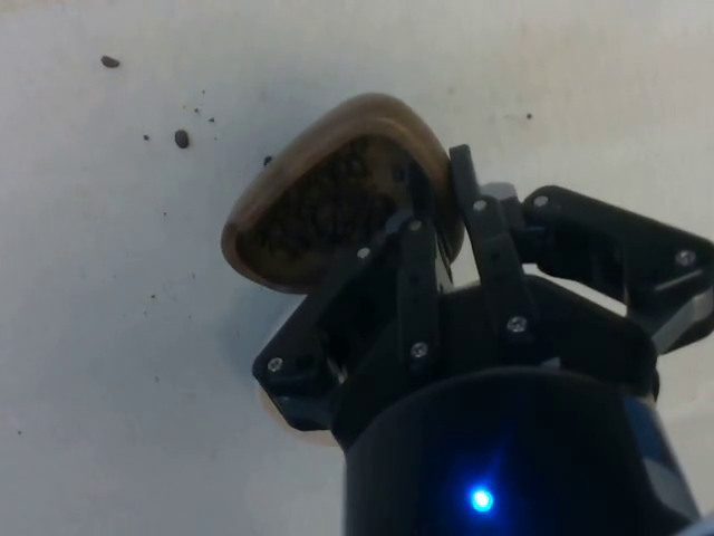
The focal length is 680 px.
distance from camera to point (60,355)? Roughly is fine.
That's 0.45 m.
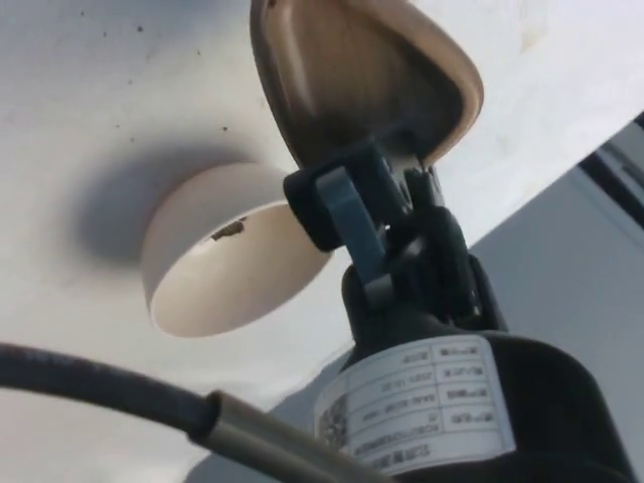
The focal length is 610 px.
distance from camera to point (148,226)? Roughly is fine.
That's 0.36 m.
